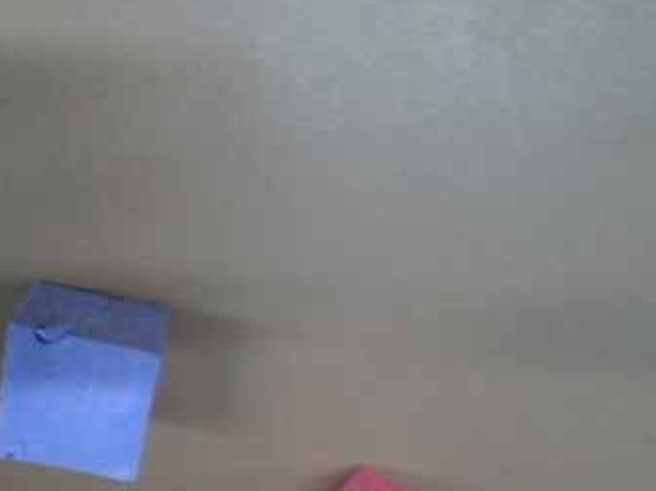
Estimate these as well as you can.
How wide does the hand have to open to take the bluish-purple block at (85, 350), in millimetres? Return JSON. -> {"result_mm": 61}
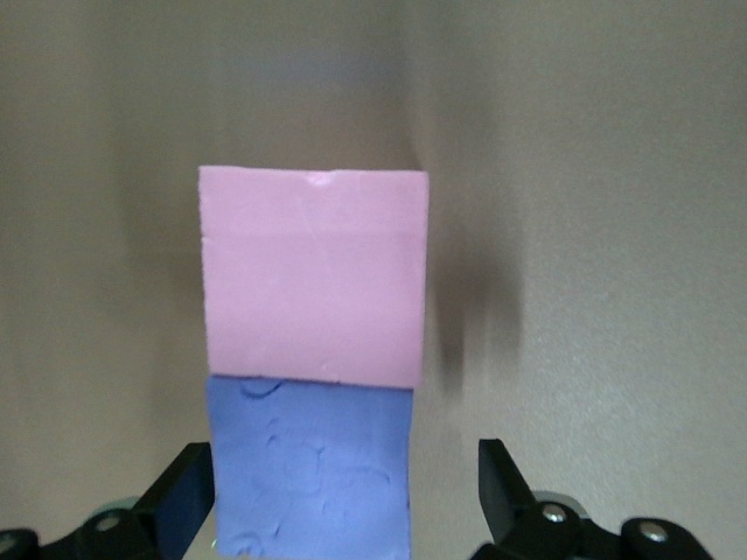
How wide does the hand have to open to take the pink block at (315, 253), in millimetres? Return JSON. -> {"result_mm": 62}
